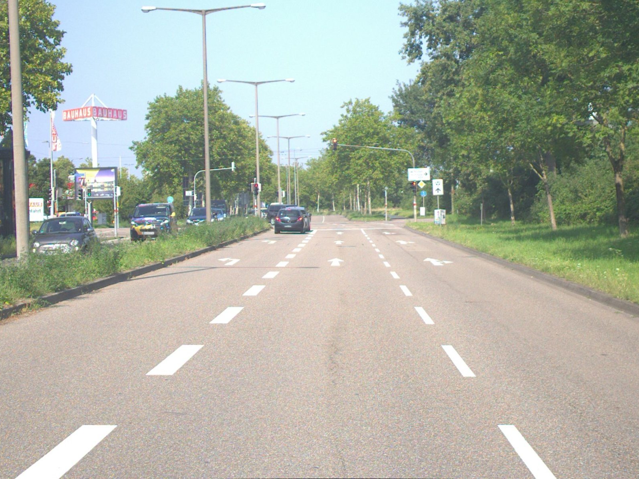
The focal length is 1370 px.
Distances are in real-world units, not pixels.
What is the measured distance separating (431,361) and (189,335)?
13.5 feet

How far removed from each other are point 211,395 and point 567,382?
3.42 metres

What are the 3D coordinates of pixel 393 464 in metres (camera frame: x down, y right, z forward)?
(1.41, 0.47, 8.62)

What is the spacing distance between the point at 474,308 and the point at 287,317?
3605 mm

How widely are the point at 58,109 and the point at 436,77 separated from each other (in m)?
29.4

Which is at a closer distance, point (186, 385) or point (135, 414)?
point (135, 414)

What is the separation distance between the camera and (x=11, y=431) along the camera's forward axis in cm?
975

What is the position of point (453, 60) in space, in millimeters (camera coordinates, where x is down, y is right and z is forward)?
(-9929, 7461, 76105)

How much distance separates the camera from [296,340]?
16.8 metres

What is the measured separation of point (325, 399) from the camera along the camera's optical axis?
11574mm

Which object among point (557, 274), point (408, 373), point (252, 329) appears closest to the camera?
point (408, 373)

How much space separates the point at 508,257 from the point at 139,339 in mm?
23936

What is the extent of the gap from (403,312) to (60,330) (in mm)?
5865

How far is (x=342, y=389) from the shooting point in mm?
12221

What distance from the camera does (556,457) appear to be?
8846 millimetres

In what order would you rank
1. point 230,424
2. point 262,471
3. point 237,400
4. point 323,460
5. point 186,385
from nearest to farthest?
point 262,471 < point 323,460 < point 230,424 < point 237,400 < point 186,385

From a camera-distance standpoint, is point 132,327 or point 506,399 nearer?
point 506,399

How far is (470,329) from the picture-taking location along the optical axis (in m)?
18.3

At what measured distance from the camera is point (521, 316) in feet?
66.8

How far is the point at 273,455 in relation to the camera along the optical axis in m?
8.90

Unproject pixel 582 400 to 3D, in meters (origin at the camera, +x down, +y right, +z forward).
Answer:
(1.34, 2.21, 11.46)

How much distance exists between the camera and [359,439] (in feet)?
31.4

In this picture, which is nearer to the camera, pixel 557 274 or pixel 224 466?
pixel 224 466
